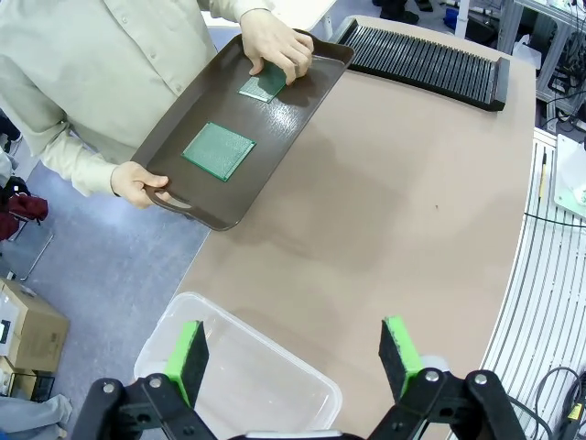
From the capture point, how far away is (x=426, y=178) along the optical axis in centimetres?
63.2

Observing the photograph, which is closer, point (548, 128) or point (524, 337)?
point (524, 337)

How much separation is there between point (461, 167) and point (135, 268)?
165.4cm

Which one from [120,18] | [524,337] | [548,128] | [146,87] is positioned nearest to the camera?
[120,18]

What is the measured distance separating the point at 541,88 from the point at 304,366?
2.079m

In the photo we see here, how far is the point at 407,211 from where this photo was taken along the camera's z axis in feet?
2.016

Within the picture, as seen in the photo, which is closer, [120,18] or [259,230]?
[120,18]

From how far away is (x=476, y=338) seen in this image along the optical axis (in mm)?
501

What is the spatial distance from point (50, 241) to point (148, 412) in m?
2.487

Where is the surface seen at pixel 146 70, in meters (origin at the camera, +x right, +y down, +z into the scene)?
(-0.270, -0.282, 0.518)

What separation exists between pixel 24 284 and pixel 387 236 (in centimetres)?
252.1

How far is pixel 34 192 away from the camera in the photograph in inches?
85.20

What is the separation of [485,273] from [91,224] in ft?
7.012

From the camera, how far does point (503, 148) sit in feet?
2.041

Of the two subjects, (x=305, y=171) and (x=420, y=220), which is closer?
(x=420, y=220)

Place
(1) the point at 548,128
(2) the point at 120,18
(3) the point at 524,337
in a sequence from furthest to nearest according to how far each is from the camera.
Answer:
1. (1) the point at 548,128
2. (3) the point at 524,337
3. (2) the point at 120,18

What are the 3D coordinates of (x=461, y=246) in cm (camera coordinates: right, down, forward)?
(31.7, 4.1, 56.9)

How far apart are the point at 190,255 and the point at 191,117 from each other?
1.161 m

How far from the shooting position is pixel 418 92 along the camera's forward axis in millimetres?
716

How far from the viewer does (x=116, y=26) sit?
16.87 inches

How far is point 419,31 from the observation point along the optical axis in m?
0.788

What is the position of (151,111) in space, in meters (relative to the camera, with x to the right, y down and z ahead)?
(-0.276, -0.219, 0.576)

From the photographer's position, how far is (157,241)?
1.709 metres
